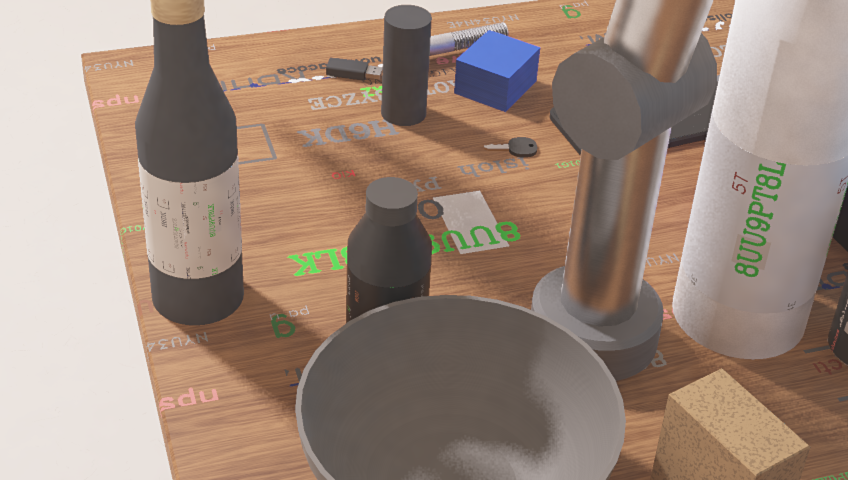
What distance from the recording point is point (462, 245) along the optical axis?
100.4 cm

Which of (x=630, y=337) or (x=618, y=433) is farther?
(x=630, y=337)

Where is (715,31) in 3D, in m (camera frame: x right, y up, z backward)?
(0.250, 0.179, -1.241)

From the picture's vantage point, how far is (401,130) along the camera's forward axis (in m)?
1.106

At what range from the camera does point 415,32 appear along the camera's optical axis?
3.473ft

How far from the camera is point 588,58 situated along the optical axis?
77.8cm

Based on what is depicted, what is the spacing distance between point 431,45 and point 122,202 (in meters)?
0.294

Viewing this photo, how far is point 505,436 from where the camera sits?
0.859 meters

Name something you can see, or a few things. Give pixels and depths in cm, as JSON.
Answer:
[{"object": "cylinder", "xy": [405, 64], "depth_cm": 107.5}, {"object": "plug", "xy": [352, 69], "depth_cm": 115.1}]

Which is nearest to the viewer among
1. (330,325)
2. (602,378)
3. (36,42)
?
(602,378)

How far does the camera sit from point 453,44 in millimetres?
1177

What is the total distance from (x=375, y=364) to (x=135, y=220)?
0.801 feet

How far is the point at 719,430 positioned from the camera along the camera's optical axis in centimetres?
75.1

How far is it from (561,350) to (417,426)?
0.097 meters

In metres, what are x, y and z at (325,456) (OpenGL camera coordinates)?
(-0.055, -0.121, -0.809)

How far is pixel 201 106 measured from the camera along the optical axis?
2.743 feet

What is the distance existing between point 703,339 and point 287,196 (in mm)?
311

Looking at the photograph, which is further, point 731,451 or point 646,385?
point 646,385
